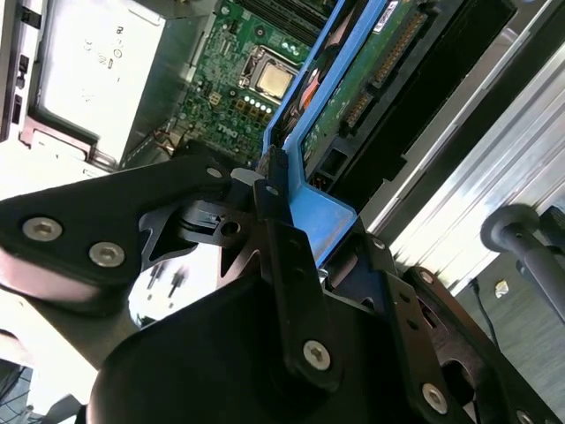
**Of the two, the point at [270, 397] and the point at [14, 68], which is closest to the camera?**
point at [270, 397]

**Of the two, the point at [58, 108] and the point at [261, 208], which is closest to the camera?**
point at [261, 208]

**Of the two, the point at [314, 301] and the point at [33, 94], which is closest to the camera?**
point at [314, 301]

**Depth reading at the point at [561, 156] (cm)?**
46.2

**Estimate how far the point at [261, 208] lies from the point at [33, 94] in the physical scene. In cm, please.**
28.4

